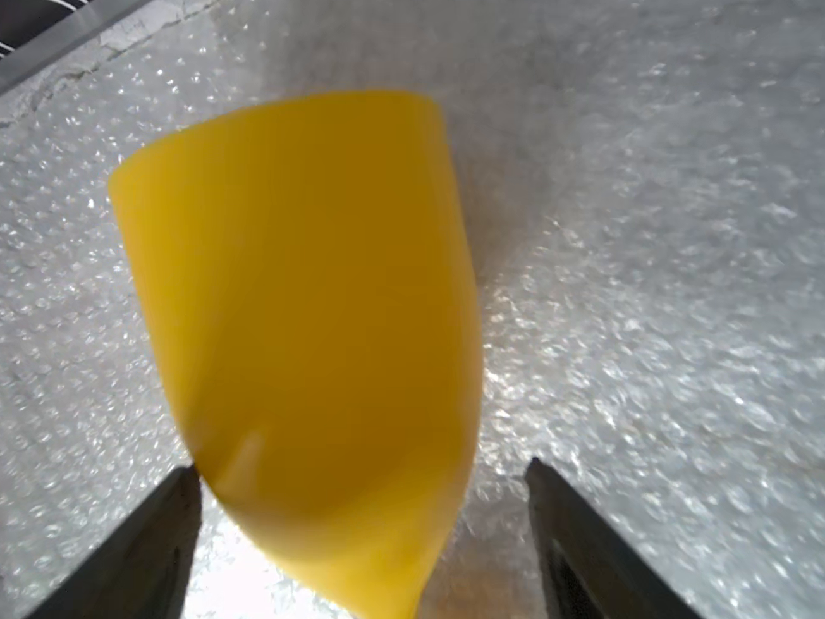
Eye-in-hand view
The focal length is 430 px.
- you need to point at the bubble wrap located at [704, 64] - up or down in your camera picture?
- Up.
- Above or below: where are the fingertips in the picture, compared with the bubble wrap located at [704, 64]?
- Below.
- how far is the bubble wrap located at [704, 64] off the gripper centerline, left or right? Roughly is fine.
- 4 in right.
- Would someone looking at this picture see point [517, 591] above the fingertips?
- No.
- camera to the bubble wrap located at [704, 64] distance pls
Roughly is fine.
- Approximately 5 in.
